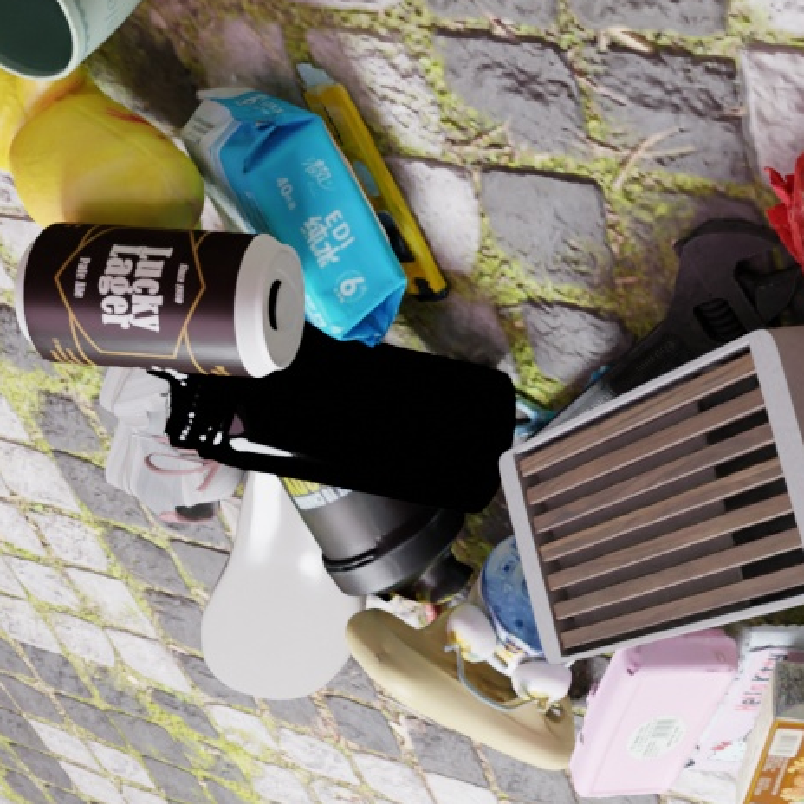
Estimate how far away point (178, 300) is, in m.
0.76
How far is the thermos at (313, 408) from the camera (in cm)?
88.8
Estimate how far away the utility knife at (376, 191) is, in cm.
86.4
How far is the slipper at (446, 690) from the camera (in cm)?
107.3
